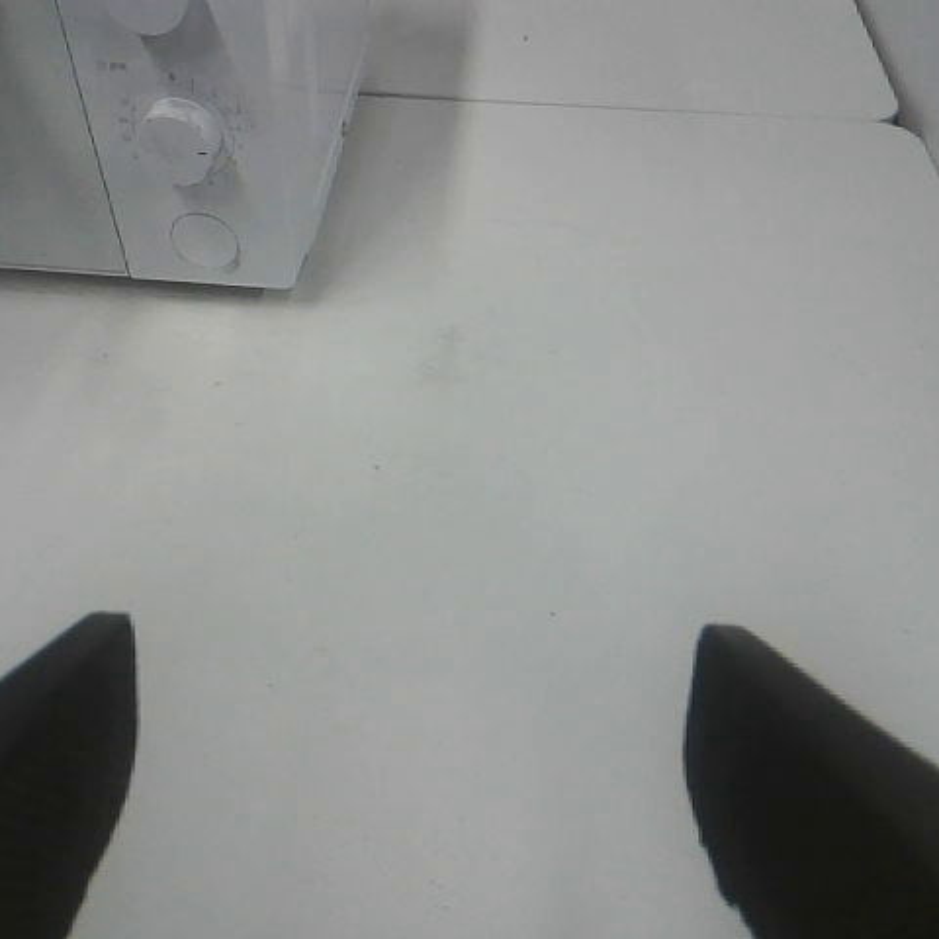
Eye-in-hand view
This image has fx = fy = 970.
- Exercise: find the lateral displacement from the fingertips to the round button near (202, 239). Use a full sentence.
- The TCP must translate sideways to align with the round button near (202, 239), by 10.6 centimetres left.
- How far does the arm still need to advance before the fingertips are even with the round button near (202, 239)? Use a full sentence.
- Measured along the approach axis, the fingertips are short of the round button near (202, 239) by 41.5 centimetres.
